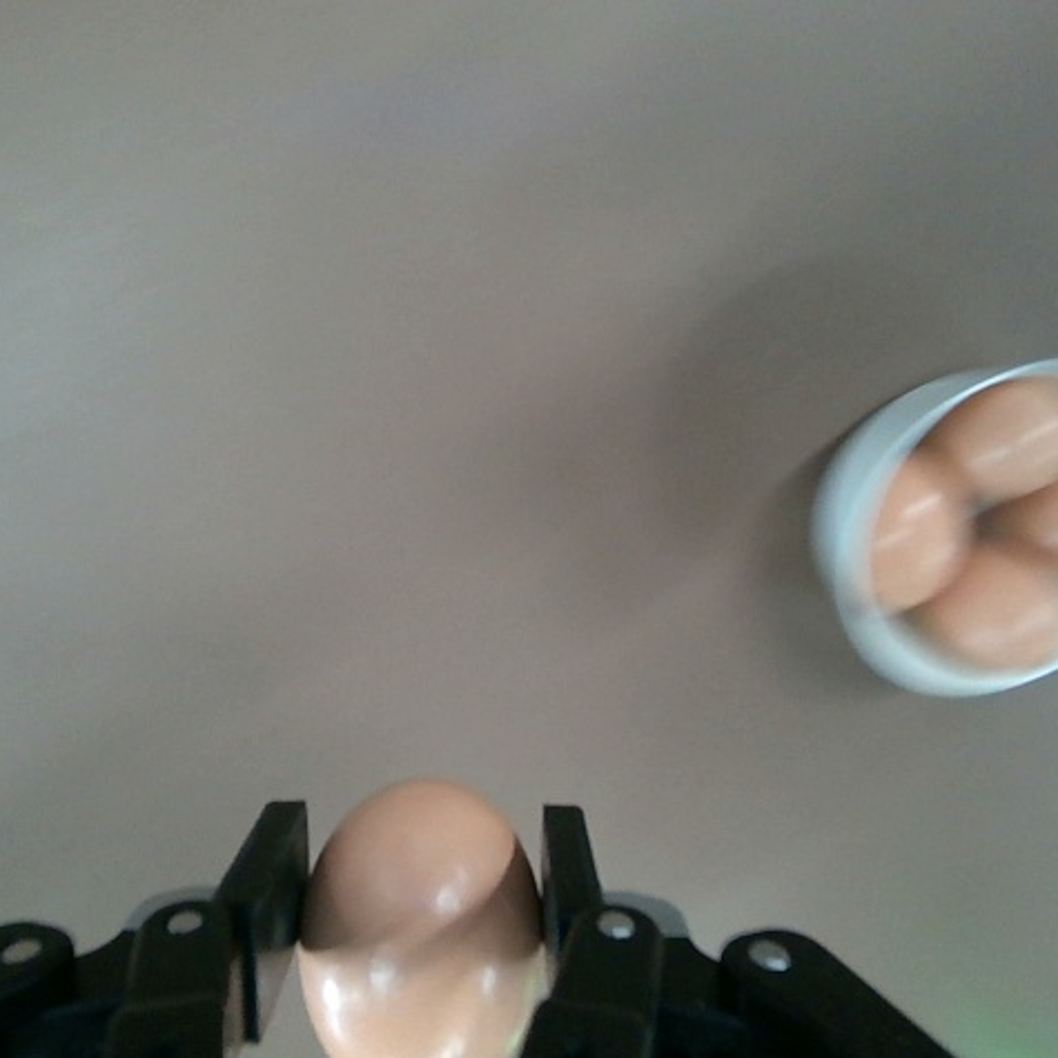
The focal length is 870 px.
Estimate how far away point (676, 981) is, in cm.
11.0
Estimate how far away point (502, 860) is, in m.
0.142
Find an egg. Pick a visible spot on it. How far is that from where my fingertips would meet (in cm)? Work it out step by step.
Where the fingertips would meet: pixel (427, 851), depth ≈ 16.4 cm
Egg: pixel (1021, 433), depth ≈ 27.7 cm
Ahead = object depth - fingertip depth = 27.7 - 16.4 = 11.3 cm
Right of the fingertips ≈ 18.5 cm
Down from the fingertips ≈ -9.4 cm
Total distance = √(ahead² + right² + down²) = √(11.3² + 18.5² + (-9.4)²) = 23.6 cm
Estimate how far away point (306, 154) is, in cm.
26.7
